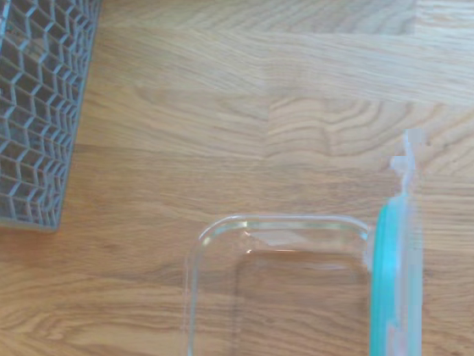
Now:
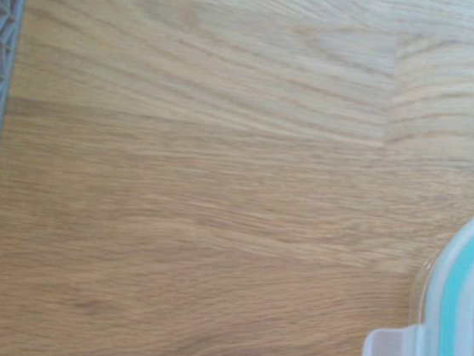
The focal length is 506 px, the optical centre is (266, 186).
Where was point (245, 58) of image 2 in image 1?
[189, 116]
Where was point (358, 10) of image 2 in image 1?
[250, 85]
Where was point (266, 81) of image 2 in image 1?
[200, 127]
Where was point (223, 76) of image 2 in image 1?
[178, 126]
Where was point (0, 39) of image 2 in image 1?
[68, 115]
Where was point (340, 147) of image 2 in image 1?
[239, 160]
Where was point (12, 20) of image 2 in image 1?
[75, 106]
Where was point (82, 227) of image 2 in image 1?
[107, 207]
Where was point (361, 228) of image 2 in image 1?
[249, 204]
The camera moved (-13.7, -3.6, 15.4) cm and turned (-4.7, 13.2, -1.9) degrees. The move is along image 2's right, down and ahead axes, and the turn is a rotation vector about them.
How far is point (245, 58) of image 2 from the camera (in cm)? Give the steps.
Match in image 1: (189, 116)
Lens distortion: small
With the camera's turn undone = (189, 116) rotated by (4.7, -13.2, 1.9) degrees = (64, 62)
Parallax in x = 64 − 245 = -181 px
Pixels from centre = 64 − 266 = -202 px
Depth = (focal length × move right − pixels from centre × move ahead) / parallax = (506 × (-13.7) − (-202) × 15.4) / (-181) = (-6932.2 − (-3110.8)) / (-181) = -3821.4 / (-181) = 21.1 cm
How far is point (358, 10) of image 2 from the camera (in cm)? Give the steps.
Match in image 1: (250, 85)
Lens distortion: small
With the camera's turn undone = (250, 85) rotated by (4.7, -13.2, 1.9) degrees = (133, 34)
Parallax in x = 133 − 358 = -225 px
Pixels from centre = 133 − 266 = -133 px
Depth = (focal length × move right − pixels from centre × move ahead) / parallax = (506 × (-13.7) − (-133) × 15.4) / (-225) = (-6932.2 − (-2048.2)) / (-225) = -4884 / (-225) = 21.7 cm
